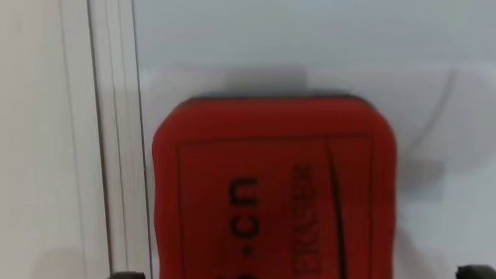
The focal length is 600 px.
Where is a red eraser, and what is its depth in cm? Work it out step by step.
Position in the image: (274, 239)
Edge pixels: (157, 236), (393, 236)
Apparent size = 393 − 157 = 236 px
Real size ≈ 5.8 cm
Distance from the camera = focal length × real size / apparent size = 600 × 5.8 / 236 = 14.7 cm
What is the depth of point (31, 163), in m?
0.16
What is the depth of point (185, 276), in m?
0.15
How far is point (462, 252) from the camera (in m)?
0.17
